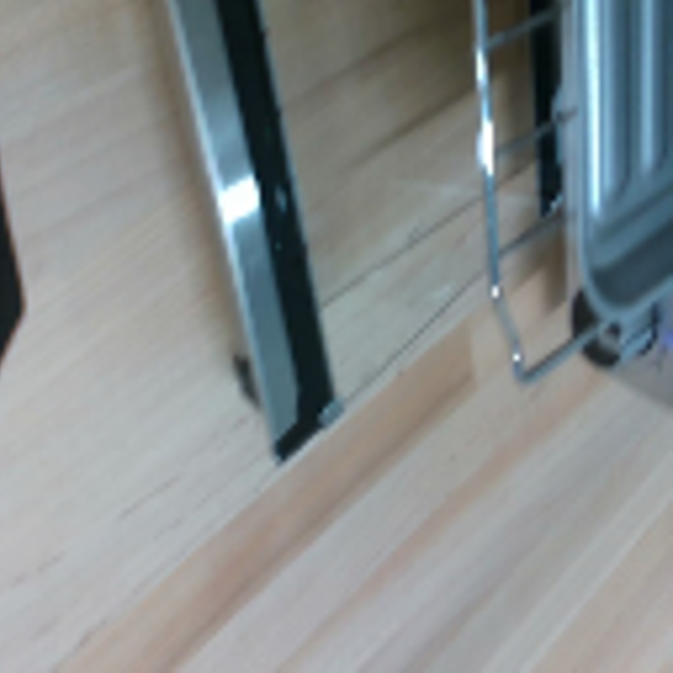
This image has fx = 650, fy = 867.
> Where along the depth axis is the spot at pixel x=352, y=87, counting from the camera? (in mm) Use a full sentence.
From the viewpoint of this photo, the spot at pixel x=352, y=87 is 276 millimetres away.
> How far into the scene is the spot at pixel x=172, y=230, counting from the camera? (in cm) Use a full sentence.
Looking through the camera, the spot at pixel x=172, y=230 is about 24.6 centimetres away.
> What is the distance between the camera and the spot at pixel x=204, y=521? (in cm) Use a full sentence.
The camera is separated from the spot at pixel x=204, y=521 by 27.9 centimetres.
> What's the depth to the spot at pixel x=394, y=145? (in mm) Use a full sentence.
The spot at pixel x=394, y=145 sits 294 millimetres from the camera.
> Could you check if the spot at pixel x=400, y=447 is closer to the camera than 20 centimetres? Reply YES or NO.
NO.
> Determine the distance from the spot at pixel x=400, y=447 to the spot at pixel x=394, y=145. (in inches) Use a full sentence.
The actual distance between the spot at pixel x=400, y=447 and the spot at pixel x=394, y=145 is close to 4.5 inches.
